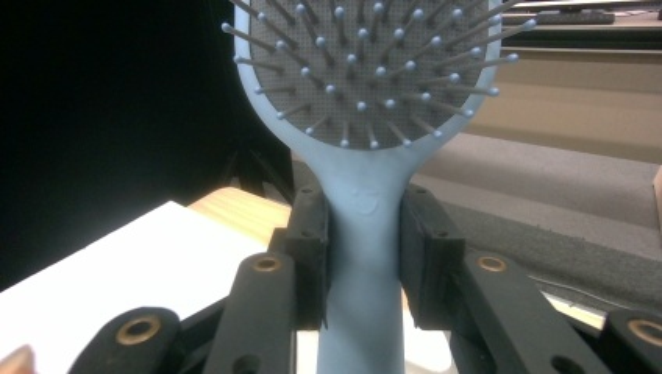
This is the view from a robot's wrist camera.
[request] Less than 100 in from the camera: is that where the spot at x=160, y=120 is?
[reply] Yep
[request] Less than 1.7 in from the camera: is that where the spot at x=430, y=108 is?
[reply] Nope
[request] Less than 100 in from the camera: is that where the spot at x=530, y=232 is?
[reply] Yep
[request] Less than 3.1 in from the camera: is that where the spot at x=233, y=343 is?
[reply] Yep
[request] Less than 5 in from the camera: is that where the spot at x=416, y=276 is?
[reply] Yep
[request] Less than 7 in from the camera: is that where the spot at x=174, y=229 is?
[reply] Nope
